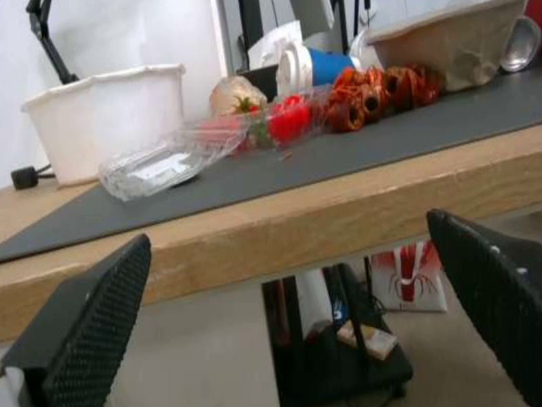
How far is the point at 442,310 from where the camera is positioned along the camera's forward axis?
1.42 meters

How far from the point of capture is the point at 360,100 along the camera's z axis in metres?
0.32

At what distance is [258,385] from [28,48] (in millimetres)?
881

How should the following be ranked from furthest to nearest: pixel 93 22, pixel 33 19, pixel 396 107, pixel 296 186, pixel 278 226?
pixel 93 22
pixel 33 19
pixel 396 107
pixel 296 186
pixel 278 226

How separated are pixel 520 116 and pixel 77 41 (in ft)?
2.79

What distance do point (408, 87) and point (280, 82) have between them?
0.791 feet

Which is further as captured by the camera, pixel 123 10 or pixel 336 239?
pixel 123 10

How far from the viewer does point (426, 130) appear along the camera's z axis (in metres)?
0.25

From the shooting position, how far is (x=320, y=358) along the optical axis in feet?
3.91

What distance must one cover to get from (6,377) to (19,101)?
3.024 feet

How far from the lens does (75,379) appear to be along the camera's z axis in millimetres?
74

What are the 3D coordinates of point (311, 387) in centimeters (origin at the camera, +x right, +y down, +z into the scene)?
(13.2, 45.0, 109.1)

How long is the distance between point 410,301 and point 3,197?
55.37 inches

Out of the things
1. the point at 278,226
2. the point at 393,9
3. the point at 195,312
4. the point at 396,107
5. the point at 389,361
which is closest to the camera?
the point at 278,226

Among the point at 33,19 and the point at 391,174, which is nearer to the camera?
the point at 391,174

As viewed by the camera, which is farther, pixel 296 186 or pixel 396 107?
pixel 396 107

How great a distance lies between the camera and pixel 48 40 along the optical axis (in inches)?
26.83

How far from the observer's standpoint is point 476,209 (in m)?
0.17

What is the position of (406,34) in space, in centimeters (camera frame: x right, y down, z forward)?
(15.6, -14.5, 39.0)

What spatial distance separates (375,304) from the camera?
1.44 meters

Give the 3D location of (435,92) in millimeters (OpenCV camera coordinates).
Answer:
(178, -90, 368)

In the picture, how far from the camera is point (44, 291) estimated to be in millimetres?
167

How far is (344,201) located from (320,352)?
113.8cm
